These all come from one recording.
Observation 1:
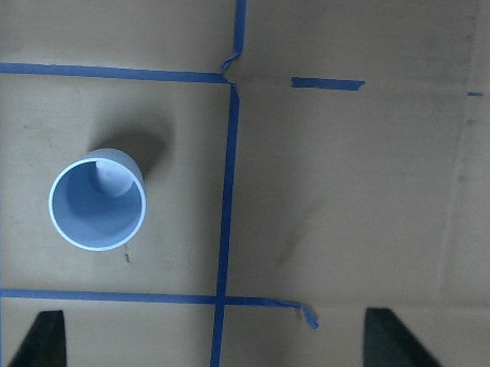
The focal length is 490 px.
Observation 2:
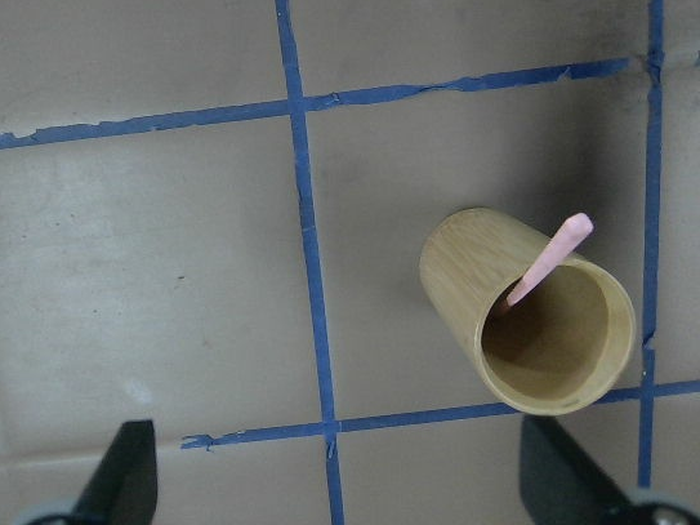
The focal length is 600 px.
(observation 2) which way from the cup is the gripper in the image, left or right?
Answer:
Left
